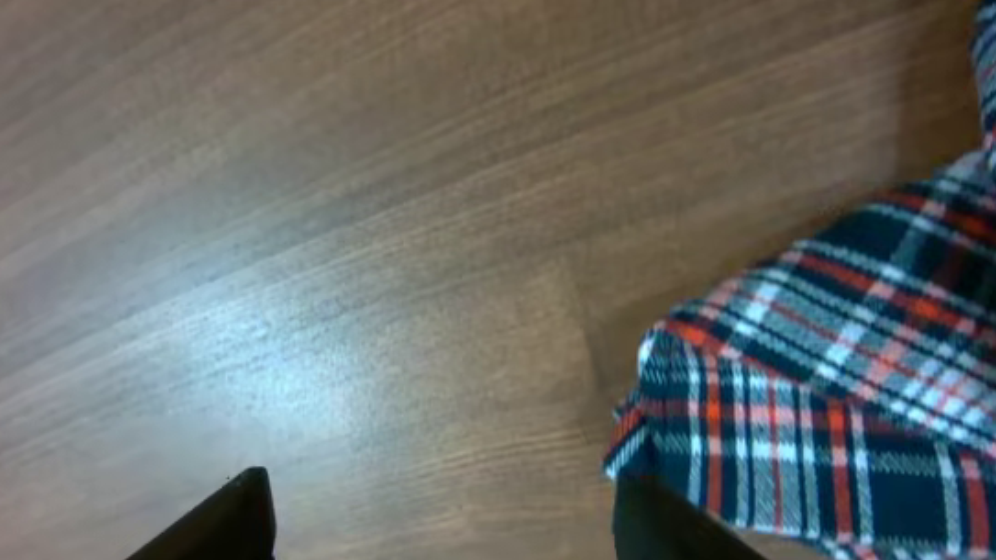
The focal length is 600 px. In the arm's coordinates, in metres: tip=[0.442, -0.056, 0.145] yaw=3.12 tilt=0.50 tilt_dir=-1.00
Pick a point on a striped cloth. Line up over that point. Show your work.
Striped cloth: at (837, 406)
Where the gripper would land: (570, 358)
Offset right in the picture ≈ 0.090 m
Offset up in the picture ≈ -0.008 m
Picture right, in the arm's axes = (cos(yaw), sin(yaw)) = (cos(3.12), sin(3.12)) = (-1.000, 0.022)
Picture up, in the arm's axes = (-sin(yaw), cos(yaw)) = (-0.022, -1.000)
Move = offset right × picture right + offset up × picture up = 0.090 × (-1.000, 0.022) + (-0.008) × (-0.022, -1.000) = (-0.090, 0.010) m
Target = tip + move = (0.442, -0.056) + (-0.090, 0.010) = (0.352, -0.046) m
Length of the move = √((-0.090)² + 0.010²) = 0.091 m
Already lined up (within 0.02 m)? 0.091 ≥ 0.02, so no
